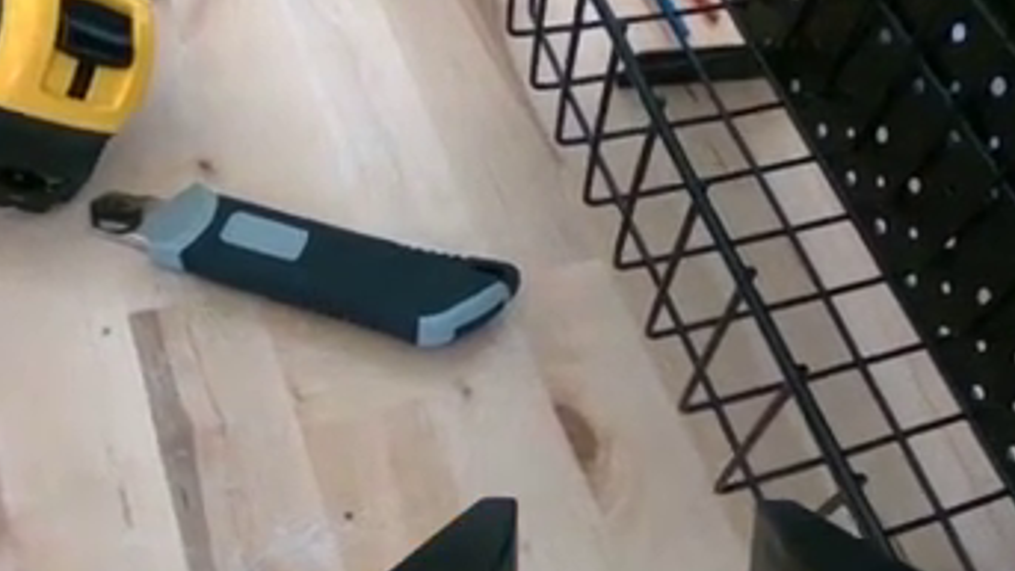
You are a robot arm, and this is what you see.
[request] Would lifting the tape measure straight up in the picture leave it on the right side of the image?
[reply] No.
[request] If the tape measure swapped spots with whatever lies at the centre of the frame, would the centre item head left or right?
[reply] Left.
